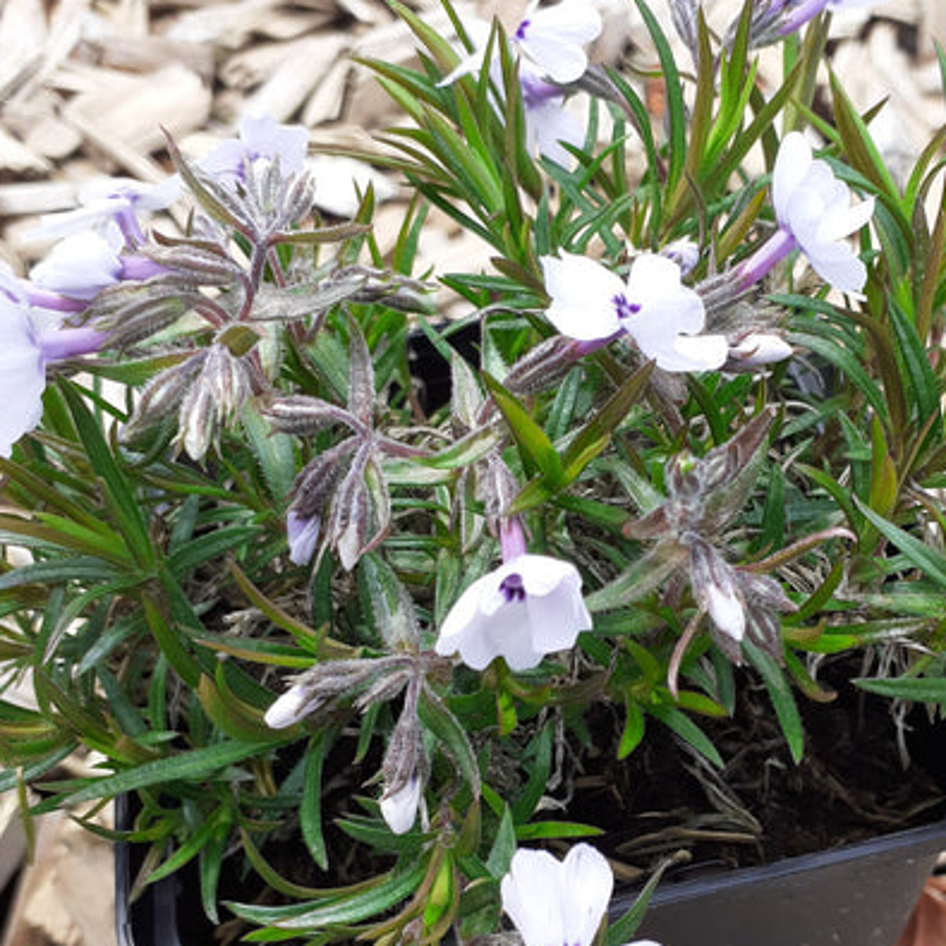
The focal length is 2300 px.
Q: Tell me how far into the scene the green leaf at (149,774) sits, measured from the camera. (in centimetres)
A: Looking through the camera, the green leaf at (149,774) is about 22.2cm away.
Q: Judging by depth only, is the surface at (13,386) nearer to the viewer than the surface at (920,398)? True or false?
A: true
Q: How far does the black plastic pot at (712,923) sit from the green leaf at (149,774) in centimetres?
A: The green leaf at (149,774) and the black plastic pot at (712,923) are 6.3cm apart.
Q: Kindly provide the distance between the surface at (590,887) and the surface at (13,386). (in centimetres)
A: The Euclidean distance from the surface at (590,887) to the surface at (13,386) measures 6.4cm.
Q: Can you tell if the black plastic pot is more than 20cm away from the camera? True or false?
A: true
Q: Estimate the camera's range to the surface at (590,887). (in centimetres)
A: The camera sees the surface at (590,887) at a depth of 19.7cm.
Q: Roughly how far is the surface at (920,398) from the surface at (638,791) in the actual scene in centimetres?
A: The direct distance between the surface at (920,398) and the surface at (638,791) works out to 5.4cm.
